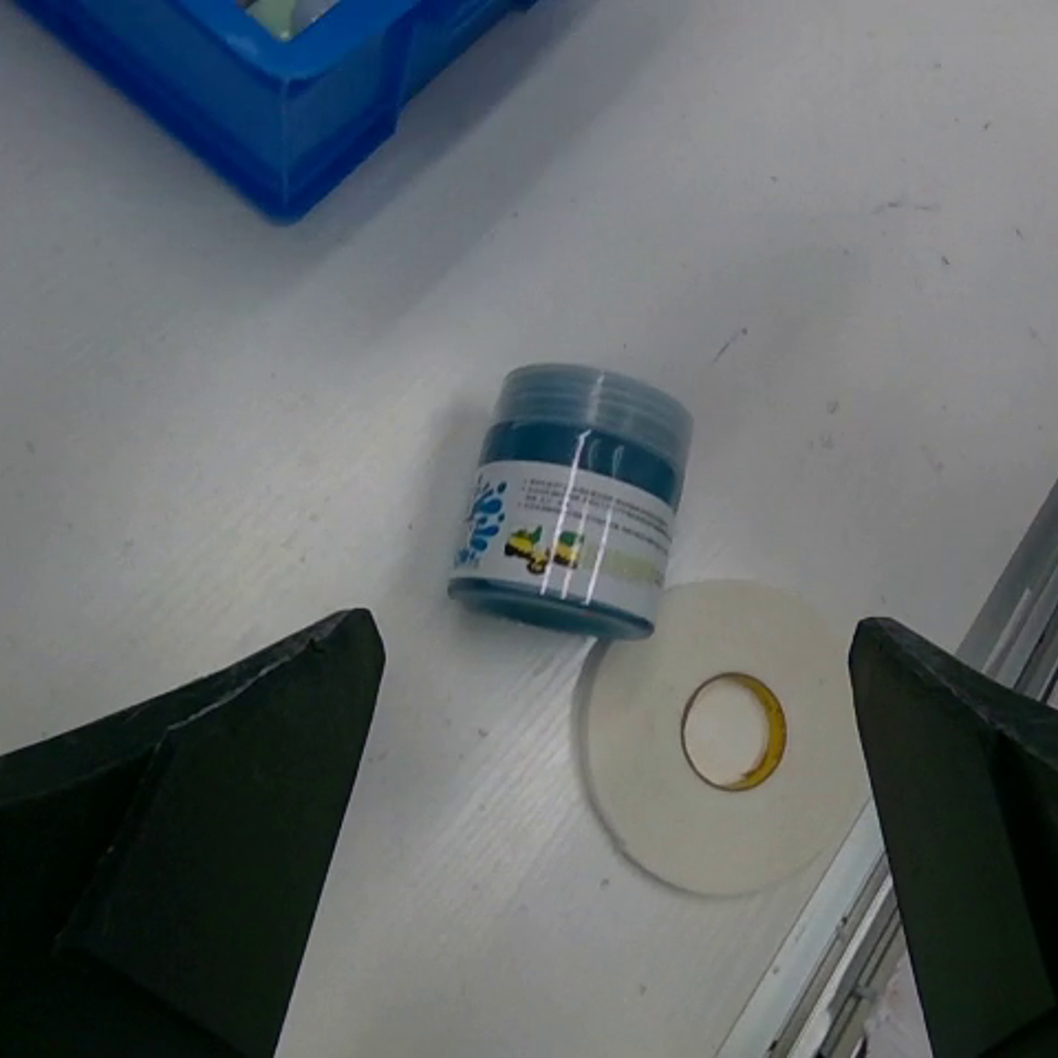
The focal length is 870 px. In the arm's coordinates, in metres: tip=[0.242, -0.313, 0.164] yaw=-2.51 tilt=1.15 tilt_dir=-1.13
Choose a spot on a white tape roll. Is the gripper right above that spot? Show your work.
White tape roll: at (719, 737)
Where the gripper would land: (455, 684)
Gap right in the picture ~ 0.095 m
Gap up in the picture ~ -0.016 m
Picture right, in the arm's axes = (cos(yaw), sin(yaw)) = (cos(-2.51), sin(-2.51)) = (-0.807, -0.590)
Picture up, in the arm's axes = (-sin(yaw), cos(yaw)) = (0.590, -0.807)
Move = gap right * picture right + gap up * picture up = 0.095 * (-0.807, -0.590) + (-0.016) * (0.590, -0.807) = (-0.086, -0.043) m
Goal = tip + move = (0.242, -0.313) + (-0.086, -0.043) = (0.156, -0.356) m
Length of the move = sqrt((-0.086)**2 + (-0.043)**2) = 0.096 m
Lined up (within 0.02 m)? 0.096 >= 0.02, so no
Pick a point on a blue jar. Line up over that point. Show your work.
Blue jar: at (574, 503)
Where the gripper would land: (455, 684)
Gap right in the picture ~ 0.018 m
Gap up in the picture ~ 0.047 m
Picture right, in the arm's axes = (cos(yaw), sin(yaw)) = (cos(-2.51), sin(-2.51)) = (-0.807, -0.590)
Picture up, in the arm's axes = (-sin(yaw), cos(yaw)) = (0.590, -0.807)
Move = gap right * picture right + gap up * picture up = 0.018 * (-0.807, -0.590) + 0.047 * (0.590, -0.807) = (0.013, -0.049) m
Goal = tip + move = (0.242, -0.313) + (0.013, -0.049) = (0.255, -0.362) m
Length of the move = sqrt(0.013**2 + (-0.049)**2) = 0.051 m
Lined up before the move (within 0.02 m)? 0.051 >= 0.02, so no
